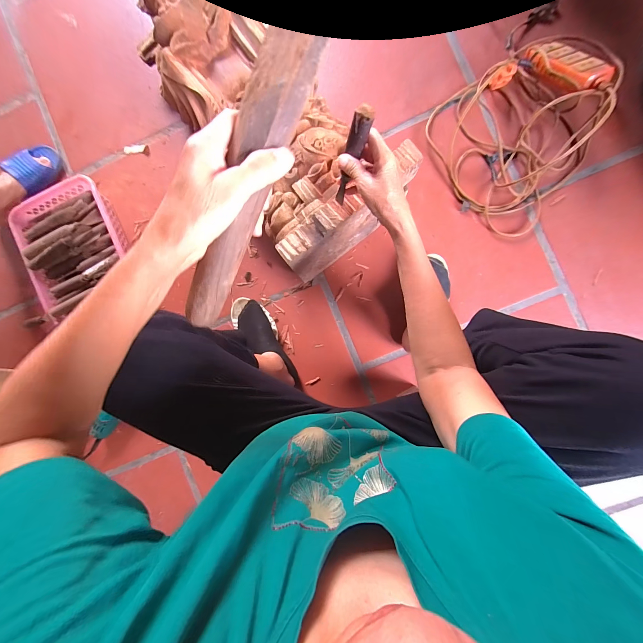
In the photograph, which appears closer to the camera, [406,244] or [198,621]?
[198,621]

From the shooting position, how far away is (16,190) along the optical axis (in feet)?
2.304

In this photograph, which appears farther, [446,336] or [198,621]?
[446,336]

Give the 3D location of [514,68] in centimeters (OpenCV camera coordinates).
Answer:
(40.7, -53.3, 58.1)

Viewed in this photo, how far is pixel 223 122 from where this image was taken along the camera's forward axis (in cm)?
22.1

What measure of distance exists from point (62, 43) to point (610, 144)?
1.369m

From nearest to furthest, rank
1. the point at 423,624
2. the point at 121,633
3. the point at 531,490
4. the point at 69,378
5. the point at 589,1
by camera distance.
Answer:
the point at 423,624 → the point at 121,633 → the point at 531,490 → the point at 69,378 → the point at 589,1

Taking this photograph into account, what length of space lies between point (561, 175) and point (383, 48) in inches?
20.47

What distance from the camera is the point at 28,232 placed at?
67.5cm

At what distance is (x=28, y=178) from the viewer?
0.705 meters

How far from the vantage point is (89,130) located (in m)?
0.740

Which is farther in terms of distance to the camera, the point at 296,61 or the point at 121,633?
the point at 296,61

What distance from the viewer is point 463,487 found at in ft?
0.740

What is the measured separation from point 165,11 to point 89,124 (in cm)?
38.7

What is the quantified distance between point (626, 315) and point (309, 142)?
30.56 inches

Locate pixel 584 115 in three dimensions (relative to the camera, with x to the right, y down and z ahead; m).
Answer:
(0.554, -0.435, 0.581)

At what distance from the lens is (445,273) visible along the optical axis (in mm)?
640

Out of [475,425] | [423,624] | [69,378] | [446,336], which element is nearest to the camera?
[423,624]

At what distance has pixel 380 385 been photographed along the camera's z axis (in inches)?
26.75

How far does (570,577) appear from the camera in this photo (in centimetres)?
15.7

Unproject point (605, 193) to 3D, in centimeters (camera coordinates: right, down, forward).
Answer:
(63.8, -28.8, 62.0)

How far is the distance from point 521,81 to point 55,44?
117.9 cm

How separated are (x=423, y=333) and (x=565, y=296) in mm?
514
